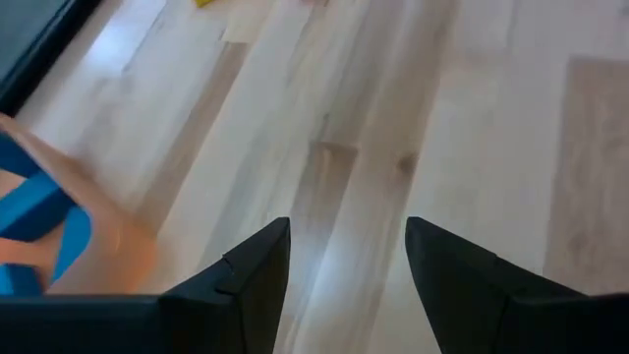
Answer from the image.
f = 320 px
- Which way to the blue block at pixel (35,206) from the tool tip, left or right?
- Left
- The blue block at pixel (35,206) — how far ahead of the fingertips along the approach axis? (Unit: mm)
- ~127 mm
